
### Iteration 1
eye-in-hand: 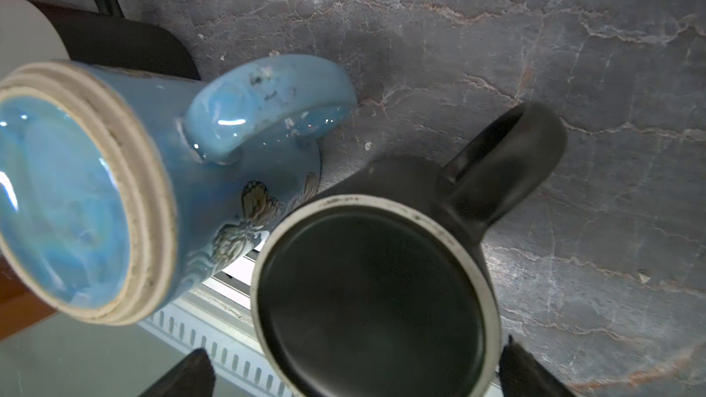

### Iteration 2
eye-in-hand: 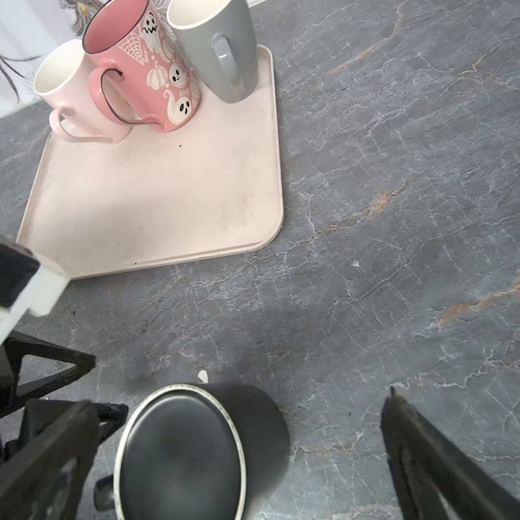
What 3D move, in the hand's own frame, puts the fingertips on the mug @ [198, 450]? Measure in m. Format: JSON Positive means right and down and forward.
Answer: {"right_m": -0.020, "down_m": 0.071, "forward_m": 0.032}
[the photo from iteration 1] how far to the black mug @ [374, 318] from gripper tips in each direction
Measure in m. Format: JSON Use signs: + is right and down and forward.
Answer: {"right_m": 0.007, "down_m": -0.015, "forward_m": 0.004}
